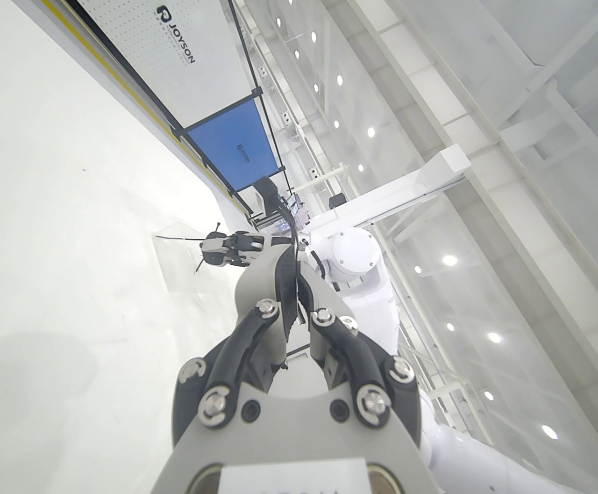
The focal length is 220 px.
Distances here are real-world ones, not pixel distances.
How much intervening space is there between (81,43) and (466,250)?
4.328m

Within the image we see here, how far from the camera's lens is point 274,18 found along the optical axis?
4.495 metres

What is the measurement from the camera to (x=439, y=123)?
237.8 centimetres

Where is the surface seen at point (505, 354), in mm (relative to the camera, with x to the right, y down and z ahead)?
(2980, 1326, 2896)

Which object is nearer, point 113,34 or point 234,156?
point 113,34

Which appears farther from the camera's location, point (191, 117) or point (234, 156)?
point (234, 156)

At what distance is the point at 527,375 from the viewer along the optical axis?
8.679 feet

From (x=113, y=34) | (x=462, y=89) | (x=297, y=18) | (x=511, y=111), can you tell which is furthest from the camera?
(x=297, y=18)

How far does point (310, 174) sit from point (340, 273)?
4862 mm

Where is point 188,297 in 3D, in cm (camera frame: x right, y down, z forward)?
(-16.8, 6.1, 34.0)

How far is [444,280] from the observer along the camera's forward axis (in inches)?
141.46

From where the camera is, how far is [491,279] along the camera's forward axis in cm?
274.6

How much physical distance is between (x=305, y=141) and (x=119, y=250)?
5285 mm

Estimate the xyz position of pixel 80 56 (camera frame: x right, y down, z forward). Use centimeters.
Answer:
(-132.4, -125.9, 121.7)

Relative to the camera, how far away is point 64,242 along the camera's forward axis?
18.7cm

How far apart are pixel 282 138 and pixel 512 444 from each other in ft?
22.888

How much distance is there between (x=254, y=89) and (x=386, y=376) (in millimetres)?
2599

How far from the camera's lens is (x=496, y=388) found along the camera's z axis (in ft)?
10.510

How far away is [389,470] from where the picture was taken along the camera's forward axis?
49 mm

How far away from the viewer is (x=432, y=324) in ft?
14.060

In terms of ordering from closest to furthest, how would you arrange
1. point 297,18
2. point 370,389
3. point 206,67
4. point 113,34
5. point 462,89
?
point 370,389
point 113,34
point 206,67
point 462,89
point 297,18

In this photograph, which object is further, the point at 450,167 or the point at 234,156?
the point at 234,156

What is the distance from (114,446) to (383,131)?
4150 millimetres
